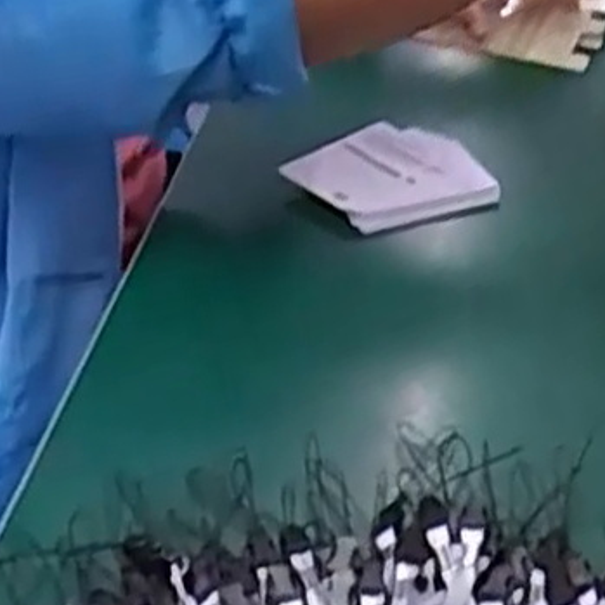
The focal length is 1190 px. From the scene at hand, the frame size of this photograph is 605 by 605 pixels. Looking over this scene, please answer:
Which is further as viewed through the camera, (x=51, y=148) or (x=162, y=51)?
(x=51, y=148)

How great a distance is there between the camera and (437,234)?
70.9cm

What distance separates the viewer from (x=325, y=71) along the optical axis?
86.7 centimetres

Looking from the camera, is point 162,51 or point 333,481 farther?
point 162,51

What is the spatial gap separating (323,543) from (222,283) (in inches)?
9.73

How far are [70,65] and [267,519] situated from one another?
265mm

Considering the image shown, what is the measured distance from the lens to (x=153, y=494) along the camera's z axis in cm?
48.9

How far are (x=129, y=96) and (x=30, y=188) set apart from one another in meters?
0.112

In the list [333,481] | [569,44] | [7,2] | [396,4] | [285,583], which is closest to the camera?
[285,583]

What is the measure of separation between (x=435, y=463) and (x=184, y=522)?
105 mm

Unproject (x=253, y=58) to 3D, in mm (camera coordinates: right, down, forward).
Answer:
(-25, -126, 612)

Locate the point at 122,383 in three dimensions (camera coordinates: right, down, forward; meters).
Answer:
(-0.098, 0.044, 0.673)

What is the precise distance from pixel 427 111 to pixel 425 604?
56.0 centimetres

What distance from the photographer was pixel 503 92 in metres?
0.924

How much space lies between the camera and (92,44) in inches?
23.48

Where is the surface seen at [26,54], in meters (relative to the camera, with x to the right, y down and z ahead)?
(-0.138, -0.125, 0.606)

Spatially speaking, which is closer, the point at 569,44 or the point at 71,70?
the point at 71,70

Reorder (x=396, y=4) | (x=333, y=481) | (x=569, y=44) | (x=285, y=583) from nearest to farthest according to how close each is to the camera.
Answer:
(x=285, y=583), (x=333, y=481), (x=396, y=4), (x=569, y=44)

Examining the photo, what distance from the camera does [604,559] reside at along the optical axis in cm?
45.1

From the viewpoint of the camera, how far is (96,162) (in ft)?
2.239

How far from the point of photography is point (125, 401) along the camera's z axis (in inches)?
26.27

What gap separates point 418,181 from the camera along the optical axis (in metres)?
0.698

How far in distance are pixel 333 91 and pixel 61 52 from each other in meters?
0.316
